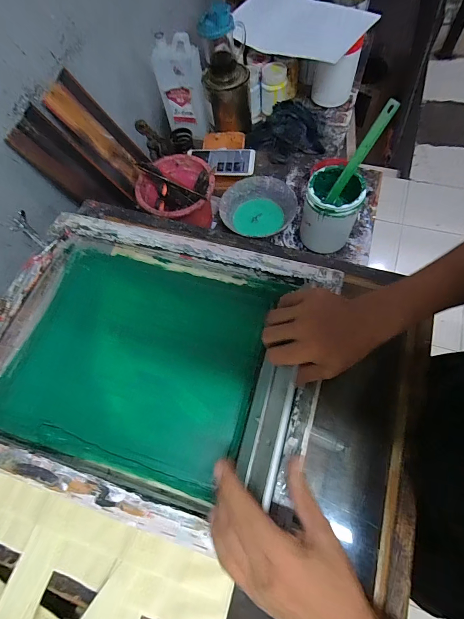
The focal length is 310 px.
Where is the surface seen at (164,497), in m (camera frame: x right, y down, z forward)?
(-0.077, 0.215, 0.355)

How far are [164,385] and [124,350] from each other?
7.7cm

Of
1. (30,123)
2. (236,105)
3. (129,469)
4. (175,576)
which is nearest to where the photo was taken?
(175,576)

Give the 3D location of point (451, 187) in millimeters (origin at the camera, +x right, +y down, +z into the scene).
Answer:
(1123, -622, 1587)

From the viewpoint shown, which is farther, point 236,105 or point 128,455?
point 236,105

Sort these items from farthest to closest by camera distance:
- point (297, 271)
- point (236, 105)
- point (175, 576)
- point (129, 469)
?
1. point (236, 105)
2. point (297, 271)
3. point (129, 469)
4. point (175, 576)

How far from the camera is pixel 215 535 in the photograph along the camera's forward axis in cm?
27.9

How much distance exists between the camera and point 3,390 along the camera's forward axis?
1.387ft

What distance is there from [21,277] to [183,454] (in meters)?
0.340

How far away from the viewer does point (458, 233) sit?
148.9 cm

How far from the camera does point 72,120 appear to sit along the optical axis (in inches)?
22.17

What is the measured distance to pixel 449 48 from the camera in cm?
188.1

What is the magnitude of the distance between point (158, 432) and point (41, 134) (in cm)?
53.4

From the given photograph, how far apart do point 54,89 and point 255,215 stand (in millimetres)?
423

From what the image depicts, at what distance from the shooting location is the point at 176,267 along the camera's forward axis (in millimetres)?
485

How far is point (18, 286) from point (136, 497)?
33.0 cm

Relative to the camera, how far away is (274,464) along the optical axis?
290 mm

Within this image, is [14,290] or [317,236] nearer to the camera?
[14,290]

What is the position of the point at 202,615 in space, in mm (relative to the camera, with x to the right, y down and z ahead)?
(-30, 310, 315)

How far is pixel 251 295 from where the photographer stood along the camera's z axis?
1.496 feet

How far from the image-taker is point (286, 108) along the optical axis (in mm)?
742

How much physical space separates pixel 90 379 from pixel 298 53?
3.331ft
